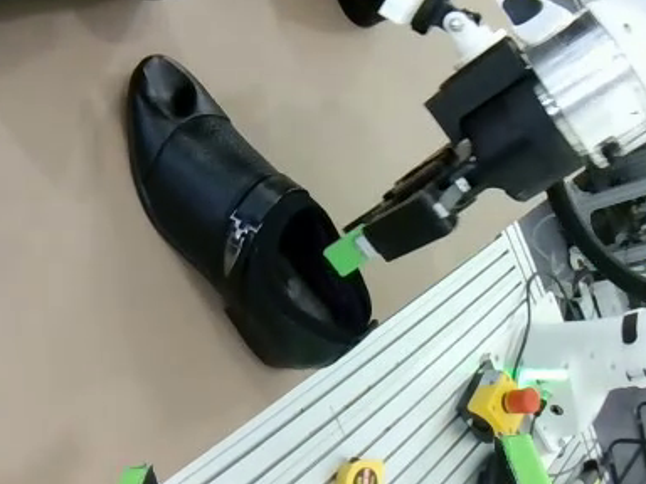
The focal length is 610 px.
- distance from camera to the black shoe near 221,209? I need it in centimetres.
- ~42.3 centimetres.
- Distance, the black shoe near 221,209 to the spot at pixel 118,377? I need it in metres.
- ~0.140 metres.
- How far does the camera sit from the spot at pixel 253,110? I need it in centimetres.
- ~54.4 centimetres.
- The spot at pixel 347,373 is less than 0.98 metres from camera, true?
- Yes.
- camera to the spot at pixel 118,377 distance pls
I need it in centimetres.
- ~40.9 centimetres.
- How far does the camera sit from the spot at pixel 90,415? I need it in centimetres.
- ~38.9 centimetres.
